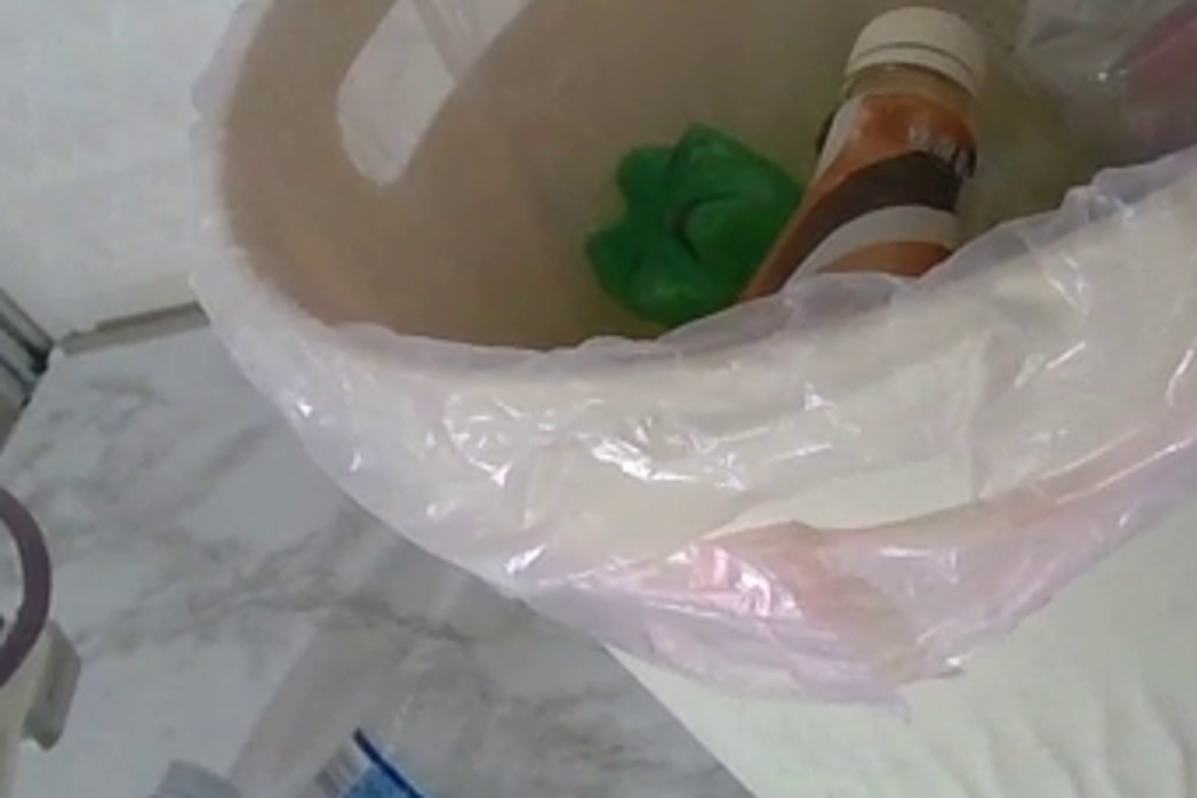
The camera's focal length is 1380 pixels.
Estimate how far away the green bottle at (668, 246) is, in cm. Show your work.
True size ≈ 5.8 cm
Edge pixels: (628, 314), (735, 137)
Size in pixels = sqrt((735 - 628)^2 + (314 - 137)^2) = 207 px
Depth = focal length * true size / size in pixels = 1380 * 5.8 / 207 = 38.7 cm
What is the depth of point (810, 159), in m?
0.423
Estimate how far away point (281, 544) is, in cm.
68.0
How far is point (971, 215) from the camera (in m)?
0.326
